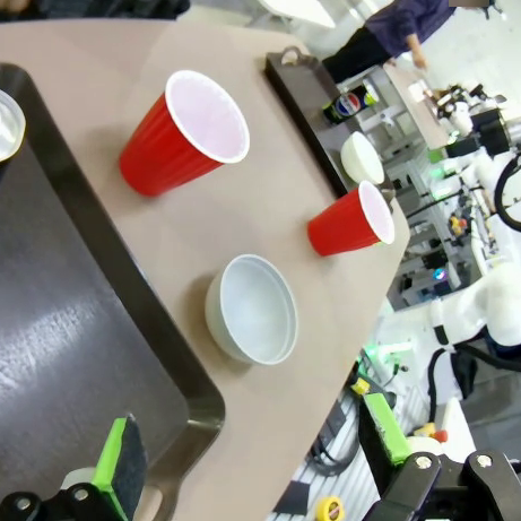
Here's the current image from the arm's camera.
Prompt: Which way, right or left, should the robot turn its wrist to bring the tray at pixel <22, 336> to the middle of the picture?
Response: left

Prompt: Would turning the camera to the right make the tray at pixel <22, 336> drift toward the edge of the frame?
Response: yes

